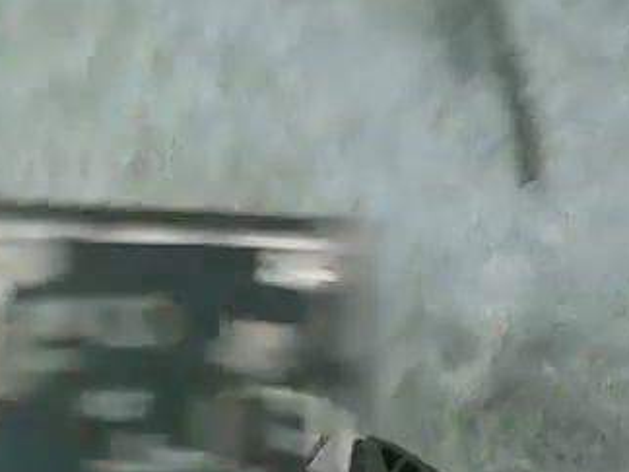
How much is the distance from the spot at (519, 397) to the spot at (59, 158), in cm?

around 13.4 cm

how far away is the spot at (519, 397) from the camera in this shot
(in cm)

around 22.1 cm

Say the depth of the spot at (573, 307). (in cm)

around 22.9 cm

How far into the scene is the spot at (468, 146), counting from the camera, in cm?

around 24.3 cm

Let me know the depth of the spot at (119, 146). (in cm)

around 23.5 cm

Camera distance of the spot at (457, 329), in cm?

around 22.5 cm

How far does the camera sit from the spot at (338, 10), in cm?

around 25.4 cm

